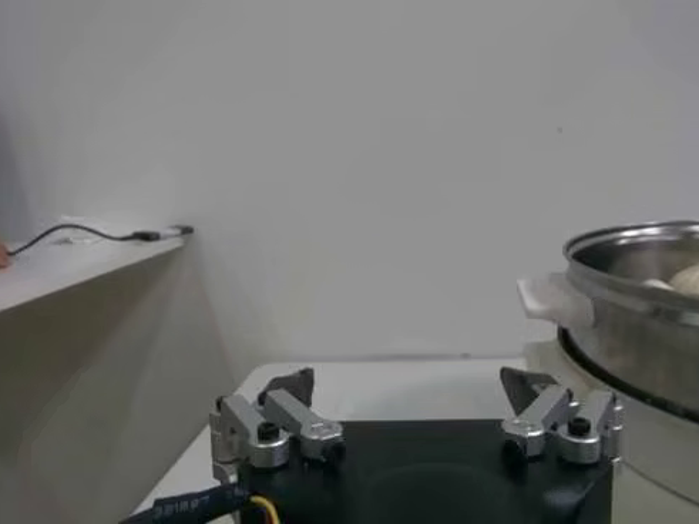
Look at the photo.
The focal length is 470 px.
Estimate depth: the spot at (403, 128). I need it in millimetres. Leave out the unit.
649

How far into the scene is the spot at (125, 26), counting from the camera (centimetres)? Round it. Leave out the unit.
70

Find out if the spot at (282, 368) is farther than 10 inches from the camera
Yes

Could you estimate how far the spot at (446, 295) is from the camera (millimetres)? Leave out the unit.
684

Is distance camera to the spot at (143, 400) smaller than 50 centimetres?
No

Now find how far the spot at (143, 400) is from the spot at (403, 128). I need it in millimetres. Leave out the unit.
623

